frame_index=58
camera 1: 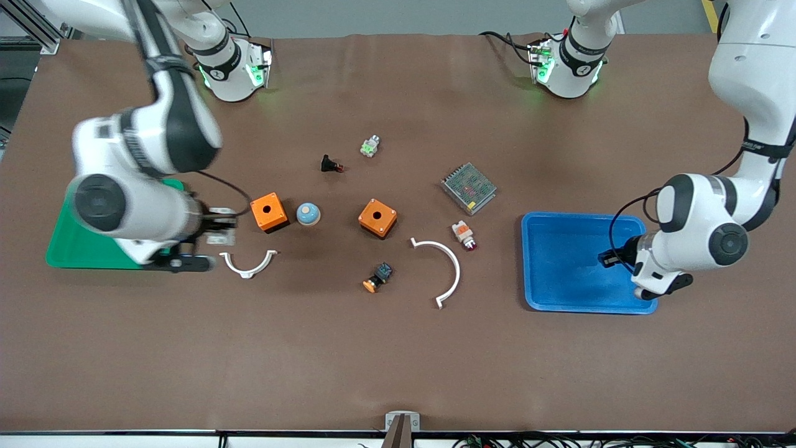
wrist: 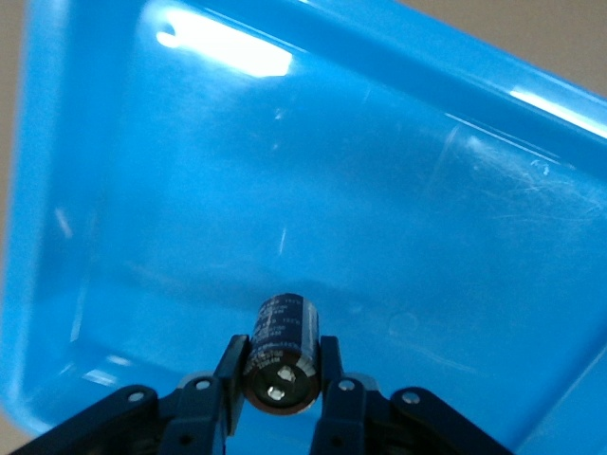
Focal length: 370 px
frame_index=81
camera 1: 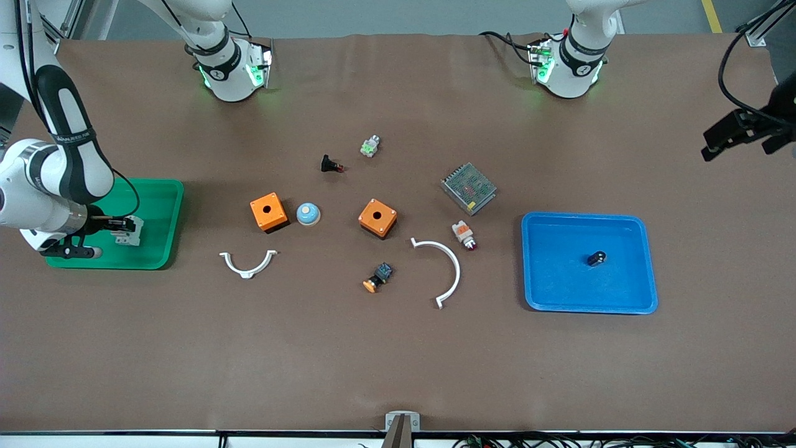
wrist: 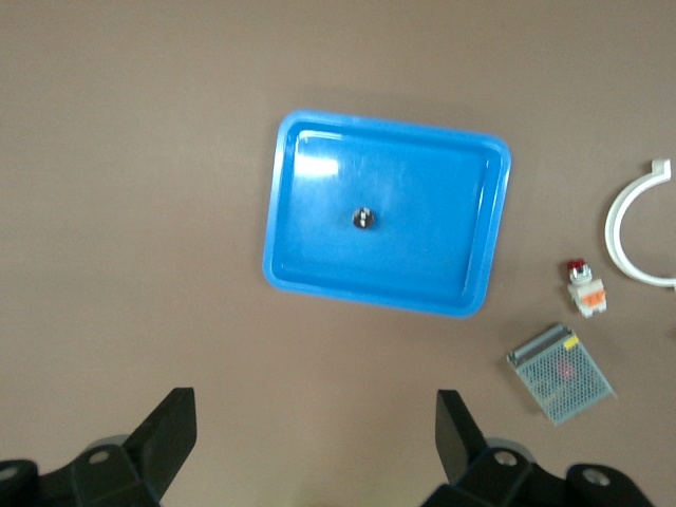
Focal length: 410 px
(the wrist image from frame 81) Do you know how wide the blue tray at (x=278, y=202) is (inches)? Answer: Approximately 13.1 inches
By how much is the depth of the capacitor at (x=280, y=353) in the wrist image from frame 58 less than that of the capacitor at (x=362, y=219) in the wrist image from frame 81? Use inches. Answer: 17.4 inches
